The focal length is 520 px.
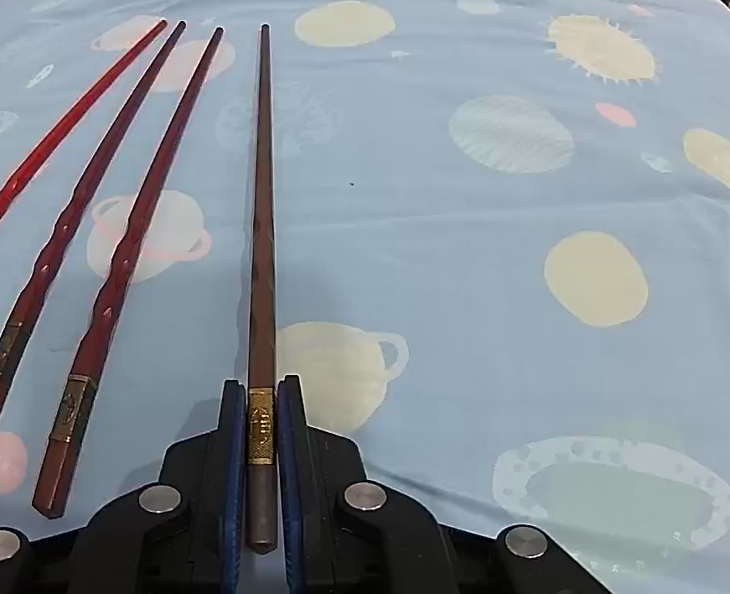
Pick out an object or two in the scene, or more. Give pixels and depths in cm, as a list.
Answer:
- dark brown chopstick [261,210]: 16.3 cm

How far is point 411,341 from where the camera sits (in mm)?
140

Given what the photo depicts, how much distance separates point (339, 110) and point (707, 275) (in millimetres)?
152

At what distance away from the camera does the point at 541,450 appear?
121 millimetres

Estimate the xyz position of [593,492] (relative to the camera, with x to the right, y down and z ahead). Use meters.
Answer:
(0.059, 0.048, 0.114)

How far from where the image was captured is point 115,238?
161 millimetres

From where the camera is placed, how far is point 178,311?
144 mm

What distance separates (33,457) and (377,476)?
0.092 meters

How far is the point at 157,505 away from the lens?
0.220ft

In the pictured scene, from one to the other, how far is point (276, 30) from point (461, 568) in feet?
0.826

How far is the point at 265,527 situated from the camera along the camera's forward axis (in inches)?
4.15

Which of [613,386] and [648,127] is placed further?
[648,127]

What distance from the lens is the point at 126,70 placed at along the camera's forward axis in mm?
225

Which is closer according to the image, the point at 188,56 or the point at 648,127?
the point at 648,127

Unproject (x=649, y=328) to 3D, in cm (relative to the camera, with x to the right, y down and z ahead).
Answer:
(8.6, 1.0, 14.0)

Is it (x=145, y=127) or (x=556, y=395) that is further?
(x=145, y=127)

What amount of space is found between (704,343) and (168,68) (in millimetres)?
251

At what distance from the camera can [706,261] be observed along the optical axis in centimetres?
15.3
